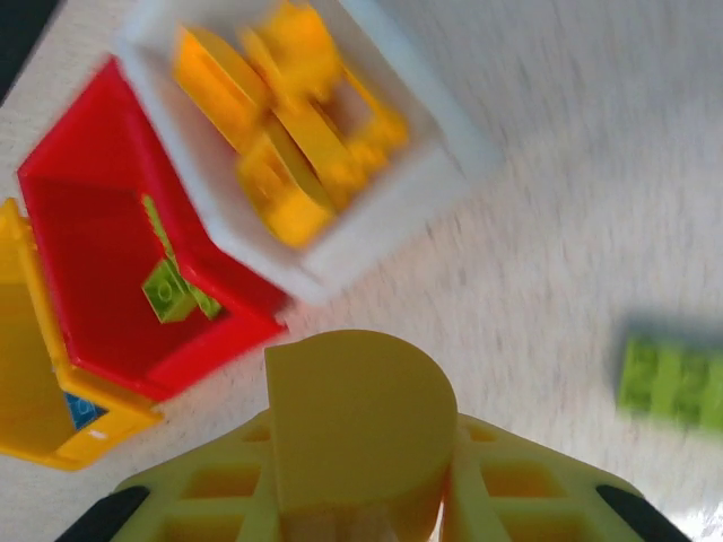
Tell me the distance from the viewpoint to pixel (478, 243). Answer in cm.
Somewhere near 22.6 cm.

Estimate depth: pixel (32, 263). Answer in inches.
11.3 in or so.

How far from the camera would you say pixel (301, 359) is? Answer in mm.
Looks like 82 mm.

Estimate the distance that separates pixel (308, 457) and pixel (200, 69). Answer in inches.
Close to 9.1 in.

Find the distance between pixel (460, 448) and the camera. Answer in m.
Looks like 0.074 m.

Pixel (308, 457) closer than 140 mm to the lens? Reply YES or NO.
YES

